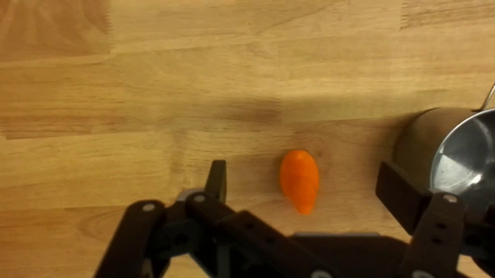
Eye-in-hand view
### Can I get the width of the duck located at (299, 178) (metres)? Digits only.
0.037

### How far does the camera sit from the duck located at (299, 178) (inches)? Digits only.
10.1

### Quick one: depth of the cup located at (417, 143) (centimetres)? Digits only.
23.1

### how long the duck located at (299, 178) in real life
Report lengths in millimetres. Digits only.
58

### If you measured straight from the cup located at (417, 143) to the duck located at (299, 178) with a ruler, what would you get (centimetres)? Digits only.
10.0

